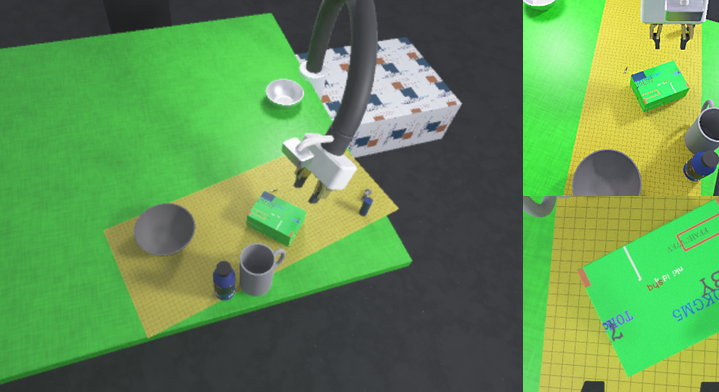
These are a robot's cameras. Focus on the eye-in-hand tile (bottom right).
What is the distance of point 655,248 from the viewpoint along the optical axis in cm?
19.4

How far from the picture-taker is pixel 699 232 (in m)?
0.190

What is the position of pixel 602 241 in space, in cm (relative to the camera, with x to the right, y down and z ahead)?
(-1.7, -4.7, 25.1)

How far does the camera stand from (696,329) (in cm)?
18.5

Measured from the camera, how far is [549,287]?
0.836 ft

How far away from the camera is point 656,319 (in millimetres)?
190

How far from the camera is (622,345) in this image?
0.192 metres

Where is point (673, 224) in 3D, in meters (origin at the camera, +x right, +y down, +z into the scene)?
(0.037, -0.049, 0.194)

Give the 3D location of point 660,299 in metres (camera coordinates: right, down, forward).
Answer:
(0.028, 0.004, 0.191)

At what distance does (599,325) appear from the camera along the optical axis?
0.245 metres

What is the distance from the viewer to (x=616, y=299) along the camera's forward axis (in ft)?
0.641

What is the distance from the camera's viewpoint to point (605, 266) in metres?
0.199
